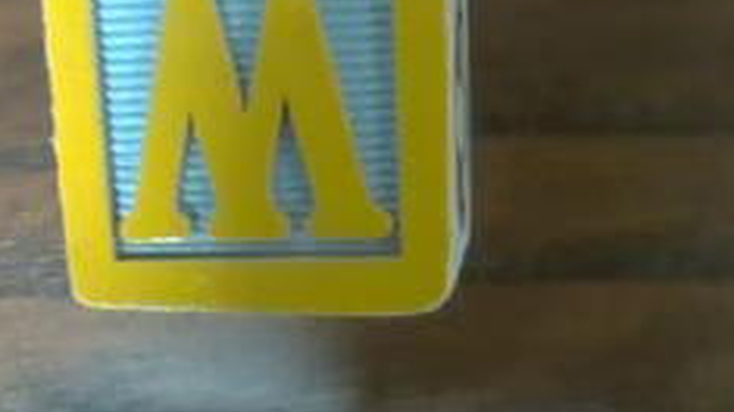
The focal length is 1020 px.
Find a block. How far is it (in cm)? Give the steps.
Pixel: (260, 82)
Opposite edges: (53, 113), (465, 107)
Size in the image = √((465 - 53)² + (113 - 107)²) = 412 px
Actual size ≈ 3.1 cm
Distance = focal length · actual size / size in the image = 1020 · 3.1 / 412 = 7.7 cm
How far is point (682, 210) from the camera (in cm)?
10.6
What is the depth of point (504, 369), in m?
0.110
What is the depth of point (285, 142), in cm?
7.6
